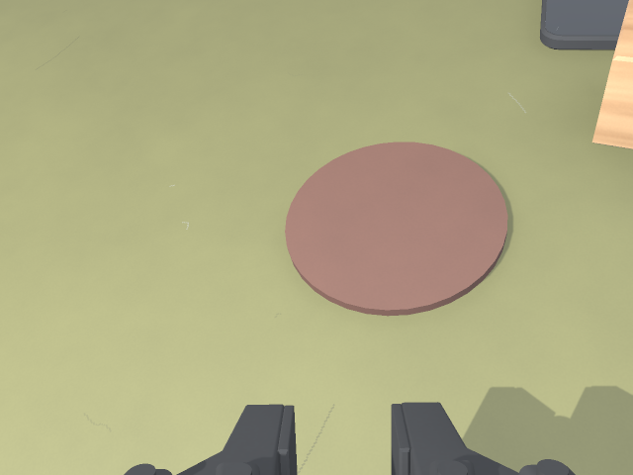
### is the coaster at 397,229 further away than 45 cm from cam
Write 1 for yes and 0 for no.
0

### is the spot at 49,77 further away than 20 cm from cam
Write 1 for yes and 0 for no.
1

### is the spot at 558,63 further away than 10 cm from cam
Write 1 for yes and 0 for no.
1

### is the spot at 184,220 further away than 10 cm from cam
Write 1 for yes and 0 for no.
1

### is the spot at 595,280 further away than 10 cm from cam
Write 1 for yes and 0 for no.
1

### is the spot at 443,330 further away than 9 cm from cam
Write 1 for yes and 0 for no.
1

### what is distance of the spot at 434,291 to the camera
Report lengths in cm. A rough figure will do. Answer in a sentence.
The camera's distance to the spot at 434,291 comes out to 22 cm.

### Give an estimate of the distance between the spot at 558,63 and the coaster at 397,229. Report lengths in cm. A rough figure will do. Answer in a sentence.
The estimated distance from the coaster at 397,229 to the spot at 558,63 is 13 cm.

